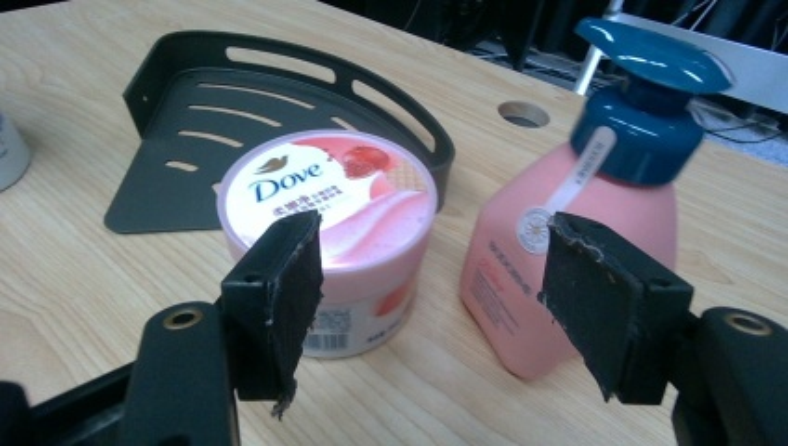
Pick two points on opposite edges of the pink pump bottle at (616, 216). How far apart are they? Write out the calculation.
Physical size ~ 6.2 cm
Edge pixels: (526, 169), (676, 247)
Apparent size = sqrt((676 - 526)**2 + (247 - 169)**2) = 169 px
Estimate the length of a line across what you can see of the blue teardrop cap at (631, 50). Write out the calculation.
Physical size ~ 4.6 cm
Edge pixels: (577, 32), (730, 83)
Apparent size = sqrt((730 - 577)**2 + (83 - 32)**2) = 161 px
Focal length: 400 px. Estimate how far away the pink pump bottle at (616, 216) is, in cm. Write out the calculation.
Distance = focal length * physical size / apparent size = 400 * 6.2 / 169 = 14.7 cm
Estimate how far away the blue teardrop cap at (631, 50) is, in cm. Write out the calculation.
Distance = focal length * physical size / apparent size = 400 * 4.6 / 161 = 11.4 cm
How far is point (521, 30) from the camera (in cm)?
159.0
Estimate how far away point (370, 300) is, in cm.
16.7
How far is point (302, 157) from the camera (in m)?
0.20
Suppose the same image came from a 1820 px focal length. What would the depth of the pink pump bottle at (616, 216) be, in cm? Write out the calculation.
Distance = focal length * physical size / apparent size = 1820 * 6.2 / 169 = 66.8 cm
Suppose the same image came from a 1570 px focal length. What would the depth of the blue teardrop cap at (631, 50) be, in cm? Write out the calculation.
Distance = focal length * physical size / apparent size = 1570 * 4.6 / 161 = 44.9 cm
